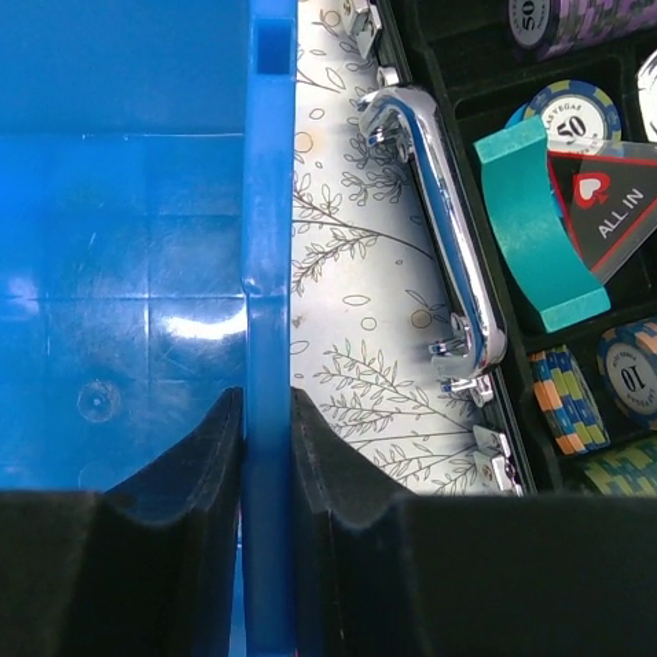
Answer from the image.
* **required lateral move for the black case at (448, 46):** Right.
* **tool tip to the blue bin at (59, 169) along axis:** 11.1 cm.
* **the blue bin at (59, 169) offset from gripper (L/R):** 8.5 cm to the left.
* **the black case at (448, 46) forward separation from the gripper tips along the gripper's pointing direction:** 14.8 cm.
